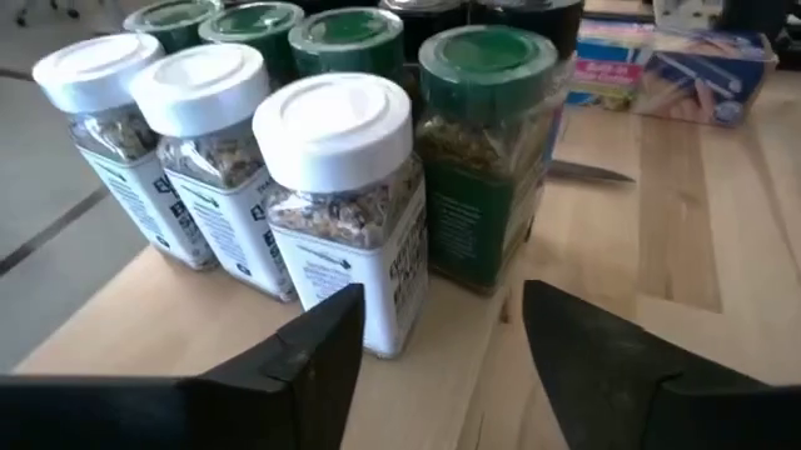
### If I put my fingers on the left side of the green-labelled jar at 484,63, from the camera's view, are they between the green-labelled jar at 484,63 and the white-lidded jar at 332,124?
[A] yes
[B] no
[A]

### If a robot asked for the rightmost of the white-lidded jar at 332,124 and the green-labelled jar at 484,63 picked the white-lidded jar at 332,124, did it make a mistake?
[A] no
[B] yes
[B]

